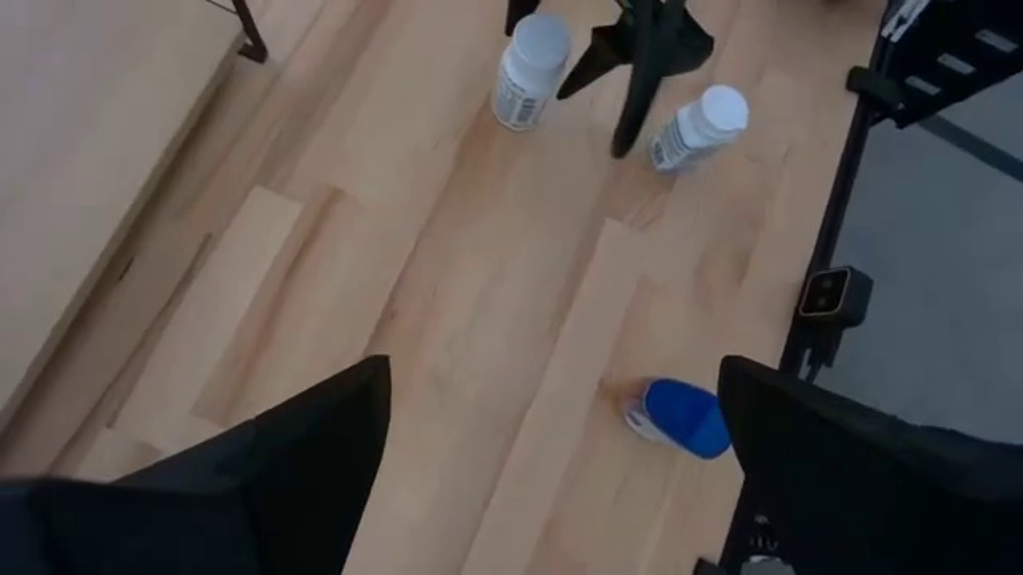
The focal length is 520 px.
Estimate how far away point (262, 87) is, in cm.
42.2
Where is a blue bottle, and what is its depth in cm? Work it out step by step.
Position in the image: (680, 419)
Endpoints: (670, 444), (691, 384)
Size in the image = √((691 - 670)² + (444 - 384)²) = 64 px
Actual size ≈ 4.5 cm
Distance = focal length × actual size / size in the image = 520 × 4.5 / 64 = 36.6 cm
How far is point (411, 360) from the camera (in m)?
0.410
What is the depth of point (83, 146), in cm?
34.8
